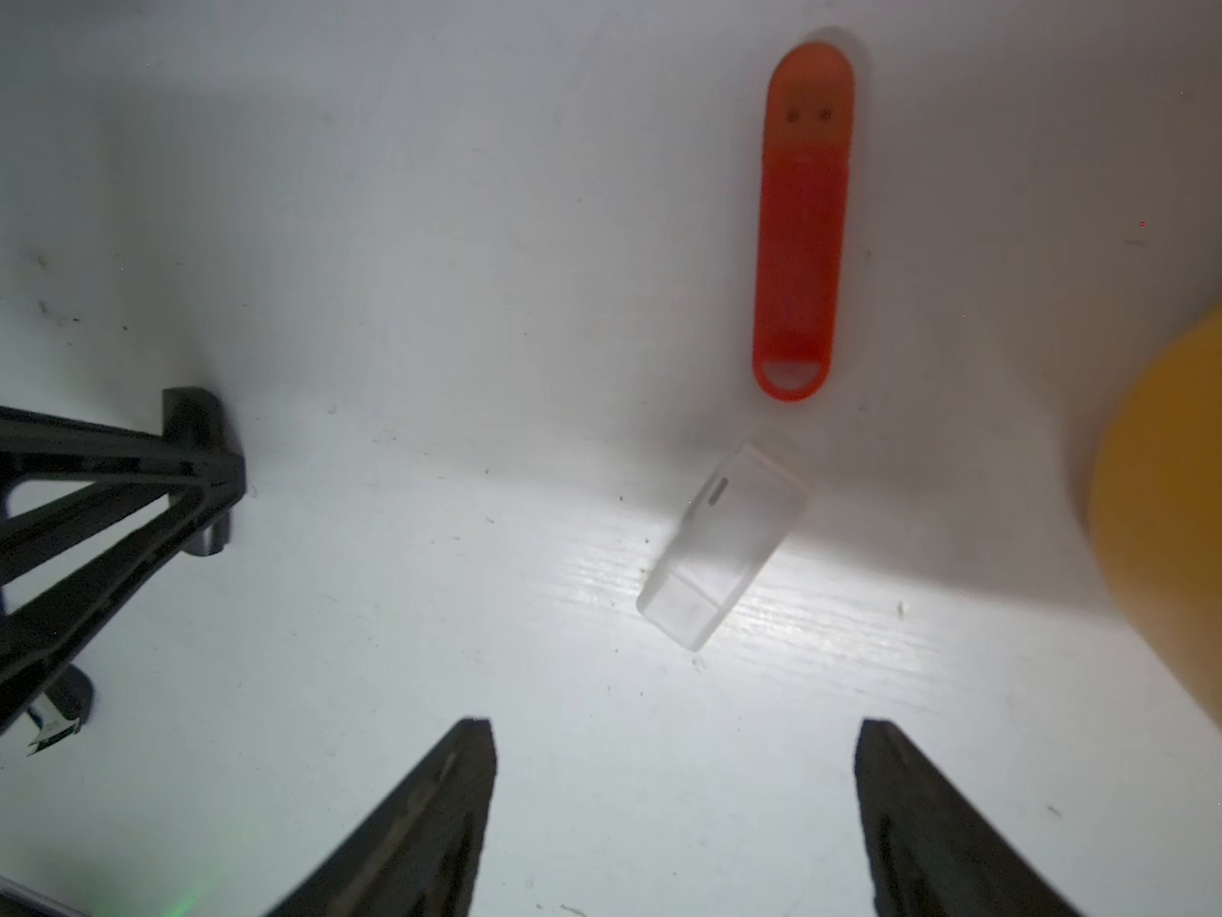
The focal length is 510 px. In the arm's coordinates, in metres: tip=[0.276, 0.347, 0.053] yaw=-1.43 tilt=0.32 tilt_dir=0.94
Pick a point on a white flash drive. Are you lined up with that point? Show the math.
White flash drive: at (720, 549)
Going straight down, the gripper lands at: (699, 623)
Error right in the picture ≈ 0.005 m
Error up in the picture ≈ 0.021 m
Picture right, in the arm's axes = (cos(yaw), sin(yaw)) = (cos(-1.43), sin(-1.43)) = (0.140, -0.990)
Picture up, in the arm's axes = (-sin(yaw), cos(yaw)) = (0.990, 0.140)
Move = error right × picture right + error up × picture up = 0.005 × (0.140, -0.990) + 0.021 × (0.990, 0.140) = (0.021, -0.002) m
Target = tip + move = (0.276, 0.347) + (0.021, -0.002) = (0.297, 0.345) m
Length of the move = √(0.021² + (-0.002)²) = 0.021 m
Lined up (within 0.02 m)? 0.021 ≥ 0.02, so no
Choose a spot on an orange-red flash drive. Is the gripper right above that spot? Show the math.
Orange-red flash drive: at (798, 221)
Going straight down, the gripper lands at: (699, 623)
Error right in the picture ≈ 0.020 m
Error up in the picture ≈ 0.090 m
Picture right, in the arm's axes = (cos(yaw), sin(yaw)) = (cos(-1.43), sin(-1.43)) = (0.140, -0.990)
Picture up, in the arm's axes = (-sin(yaw), cos(yaw)) = (0.990, 0.140)
Move = error right × picture right + error up × picture up = 0.020 × (0.140, -0.990) + 0.090 × (0.990, 0.140) = (0.092, -0.007) m
Target = tip + move = (0.276, 0.347) + (0.092, -0.007) = (0.368, 0.340) m
Length of the move = √(0.092² + (-0.007)²) = 0.092 m
Lined up (within 0.02 m)? 0.092 ≥ 0.02, so no
